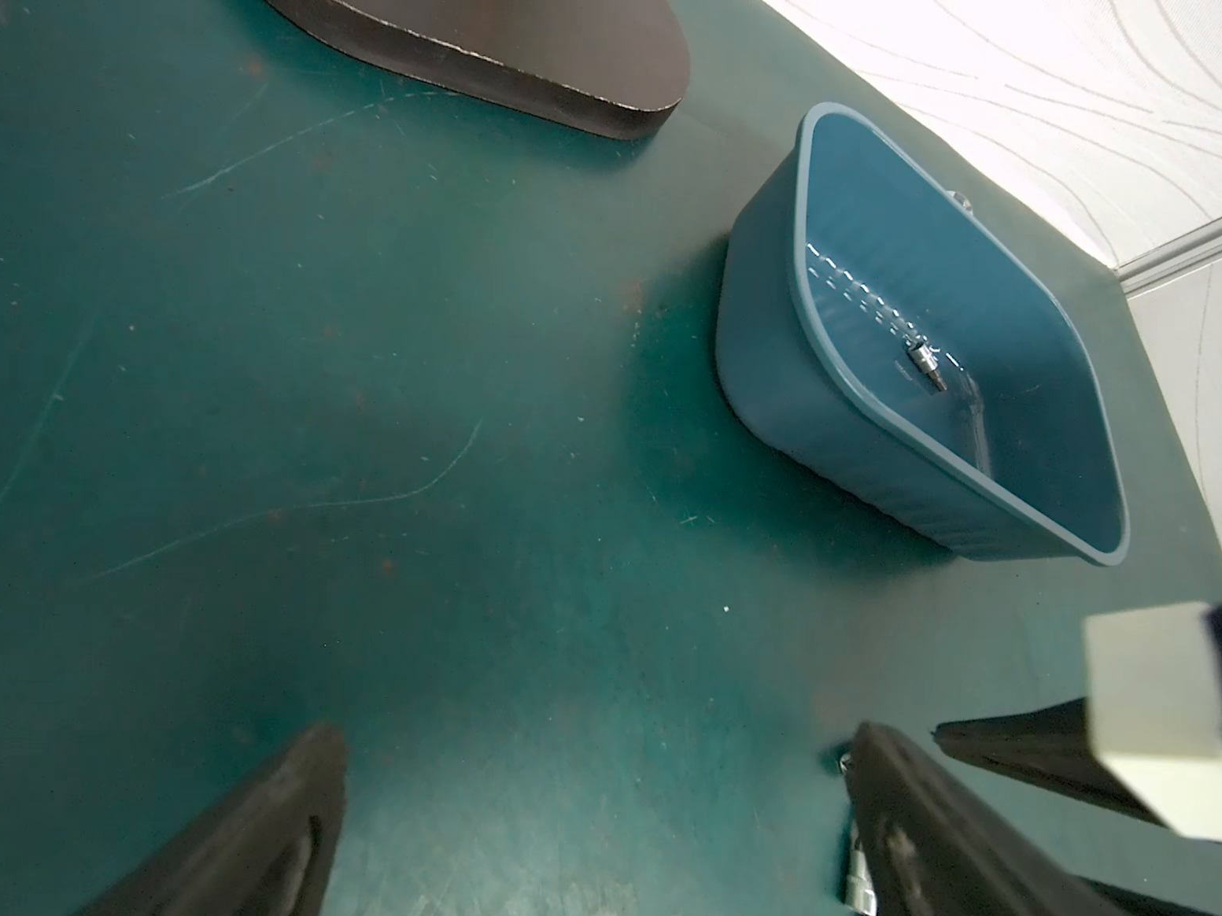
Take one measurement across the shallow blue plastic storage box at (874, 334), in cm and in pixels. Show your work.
True size ≈ 23.8 cm
Edges: (741, 213), (1120, 559)
Size in the image = √((1120 − 741)² + (559 − 213)²) = 513 px
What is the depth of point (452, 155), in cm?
21.0
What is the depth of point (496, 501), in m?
0.177
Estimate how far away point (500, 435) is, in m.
0.185
